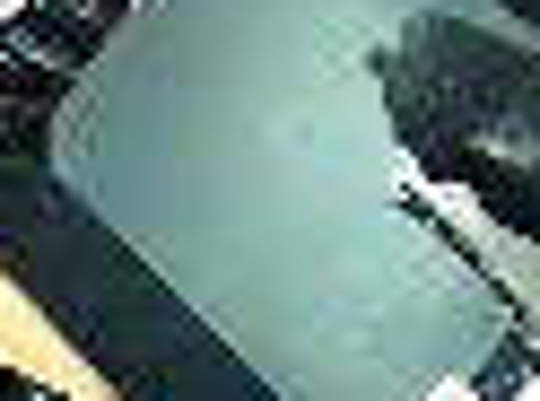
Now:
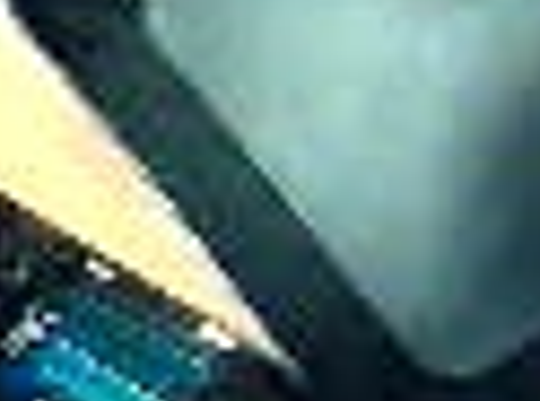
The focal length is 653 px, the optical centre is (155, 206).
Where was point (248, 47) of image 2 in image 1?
[143, 167]
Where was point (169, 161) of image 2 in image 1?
[46, 269]
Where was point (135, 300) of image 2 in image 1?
out of view
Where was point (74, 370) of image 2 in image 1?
out of view
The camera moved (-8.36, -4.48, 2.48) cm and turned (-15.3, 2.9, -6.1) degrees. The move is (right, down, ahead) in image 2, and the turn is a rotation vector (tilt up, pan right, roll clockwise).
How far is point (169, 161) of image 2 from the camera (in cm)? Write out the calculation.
Same point in image 1: (46, 269)
Lens distortion: small
With the camera's turn undone = (46, 269) rotated by (15.3, -2.9, 6.1) degrees = (13, 79)
Shift in x = 13 - 169 = -156 px
Pixels from centre = 13 - 155 = -142 px
Depth = (focal length * move right - pixels from centre * move ahead) / shift = (653 * (-8.36) - (-142) * 2.48) / (-156) = (-5459.08 - (-352.16)) / (-156) = -5106.92 / (-156) = 32.7 cm
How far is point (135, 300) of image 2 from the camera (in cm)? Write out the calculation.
Same point in image 1: out of view, so can't triangulate
Depth by eye ~ 51.7 cm
